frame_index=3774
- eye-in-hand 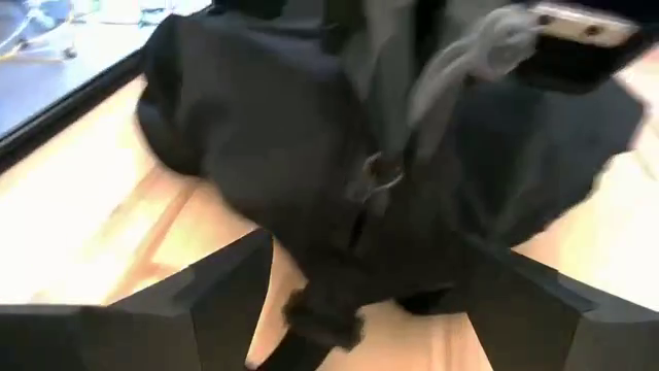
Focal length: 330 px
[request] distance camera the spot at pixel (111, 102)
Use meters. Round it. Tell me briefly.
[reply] It's about 0.44m away.
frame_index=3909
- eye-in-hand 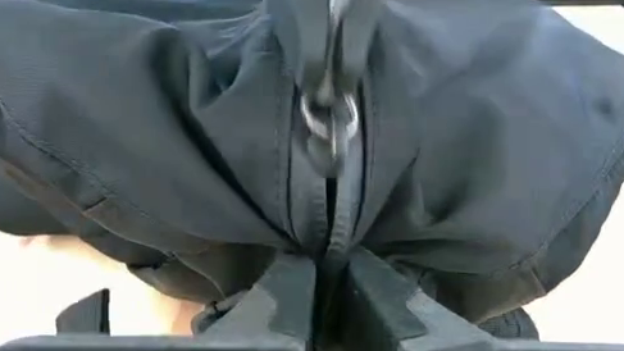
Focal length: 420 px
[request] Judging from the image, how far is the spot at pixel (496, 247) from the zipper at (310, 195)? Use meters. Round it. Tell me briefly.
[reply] ~0.05m
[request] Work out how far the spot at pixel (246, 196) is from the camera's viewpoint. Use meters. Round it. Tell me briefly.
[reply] That's 0.10m.
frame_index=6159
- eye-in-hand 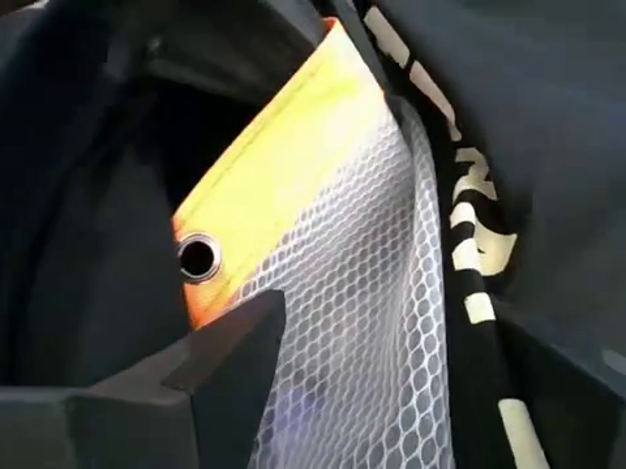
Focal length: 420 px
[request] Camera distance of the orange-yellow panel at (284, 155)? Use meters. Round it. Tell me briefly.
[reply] Approximately 0.13m.
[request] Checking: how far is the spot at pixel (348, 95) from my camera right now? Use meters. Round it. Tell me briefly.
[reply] The camera is 0.13m from the spot at pixel (348, 95).
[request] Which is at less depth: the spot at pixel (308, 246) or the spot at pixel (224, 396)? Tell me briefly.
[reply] The spot at pixel (224, 396) is closer.
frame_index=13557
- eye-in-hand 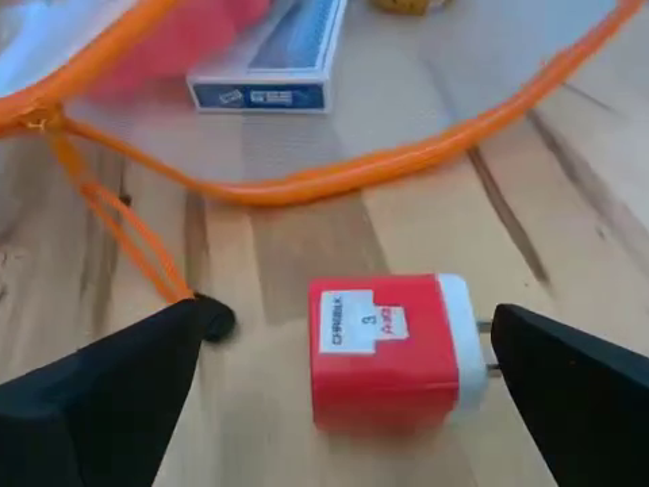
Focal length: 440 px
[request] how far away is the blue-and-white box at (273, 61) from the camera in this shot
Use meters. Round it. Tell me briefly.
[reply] The depth is 0.21m.
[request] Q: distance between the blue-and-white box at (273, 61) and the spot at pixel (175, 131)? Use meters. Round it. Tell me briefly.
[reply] I get 0.06m.
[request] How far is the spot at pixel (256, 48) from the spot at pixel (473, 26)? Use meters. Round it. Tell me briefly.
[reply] Straight line: 0.13m.
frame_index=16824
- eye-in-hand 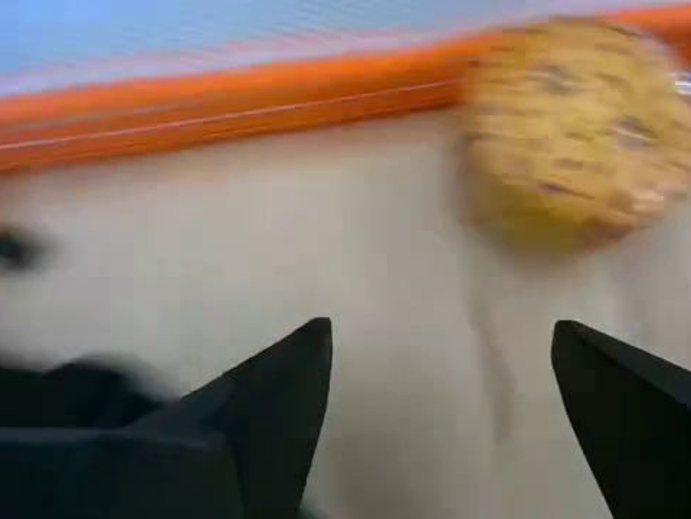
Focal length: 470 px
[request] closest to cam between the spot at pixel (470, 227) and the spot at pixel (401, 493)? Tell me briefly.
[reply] The spot at pixel (401, 493) is closer to the camera.
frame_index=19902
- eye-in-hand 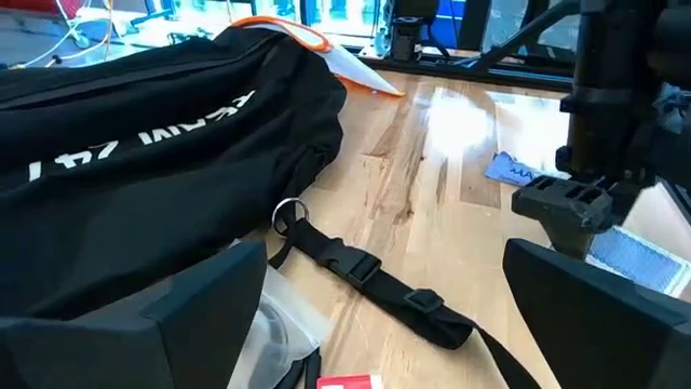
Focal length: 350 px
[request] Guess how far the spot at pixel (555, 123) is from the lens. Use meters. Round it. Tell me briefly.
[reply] It's roughly 0.51m from the lens.
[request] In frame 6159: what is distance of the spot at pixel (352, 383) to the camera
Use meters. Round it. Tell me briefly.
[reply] Roughly 0.11m from the viewpoint.
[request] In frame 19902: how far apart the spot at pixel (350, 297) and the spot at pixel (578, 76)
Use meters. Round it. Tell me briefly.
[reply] Looks like 0.24m.
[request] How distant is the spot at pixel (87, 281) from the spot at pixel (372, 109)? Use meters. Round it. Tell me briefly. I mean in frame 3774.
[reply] Looks like 0.25m.
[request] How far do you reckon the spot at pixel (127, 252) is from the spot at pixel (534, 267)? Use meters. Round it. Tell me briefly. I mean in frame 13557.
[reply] Best guess: 0.15m.
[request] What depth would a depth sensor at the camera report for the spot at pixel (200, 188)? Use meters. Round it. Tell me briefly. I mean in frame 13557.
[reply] I'd say 0.18m.
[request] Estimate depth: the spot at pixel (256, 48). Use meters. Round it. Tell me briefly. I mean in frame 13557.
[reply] 0.22m or so.
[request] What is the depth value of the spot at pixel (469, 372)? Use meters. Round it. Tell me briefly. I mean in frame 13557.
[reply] It's about 0.10m away.
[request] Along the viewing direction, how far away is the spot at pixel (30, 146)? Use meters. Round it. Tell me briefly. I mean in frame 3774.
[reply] I'd estimate 0.35m.
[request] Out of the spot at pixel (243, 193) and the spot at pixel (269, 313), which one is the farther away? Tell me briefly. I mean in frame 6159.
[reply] Probably the spot at pixel (243, 193).
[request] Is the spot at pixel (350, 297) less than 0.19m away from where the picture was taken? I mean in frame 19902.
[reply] No
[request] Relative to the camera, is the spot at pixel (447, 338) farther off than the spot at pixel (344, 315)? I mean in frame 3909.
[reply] No
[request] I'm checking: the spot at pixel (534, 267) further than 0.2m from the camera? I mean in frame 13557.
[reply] No
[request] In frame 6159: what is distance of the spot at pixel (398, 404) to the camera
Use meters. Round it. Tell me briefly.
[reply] Maybe 0.10m.
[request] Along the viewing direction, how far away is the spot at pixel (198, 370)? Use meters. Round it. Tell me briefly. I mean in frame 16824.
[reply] The depth is 0.14m.
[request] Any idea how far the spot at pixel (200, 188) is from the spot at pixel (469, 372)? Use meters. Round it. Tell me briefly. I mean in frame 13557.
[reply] roughly 0.12m
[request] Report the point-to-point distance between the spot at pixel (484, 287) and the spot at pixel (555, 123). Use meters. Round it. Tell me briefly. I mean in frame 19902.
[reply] About 0.35m apart.
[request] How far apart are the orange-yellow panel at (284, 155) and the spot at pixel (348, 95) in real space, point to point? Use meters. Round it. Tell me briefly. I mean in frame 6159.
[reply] Estimated: 0.03m.
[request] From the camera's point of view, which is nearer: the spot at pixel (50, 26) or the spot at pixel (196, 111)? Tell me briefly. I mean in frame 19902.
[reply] Looks like the spot at pixel (196, 111).
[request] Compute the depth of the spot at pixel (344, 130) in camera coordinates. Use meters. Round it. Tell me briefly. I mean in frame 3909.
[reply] About 0.09m from the camera.
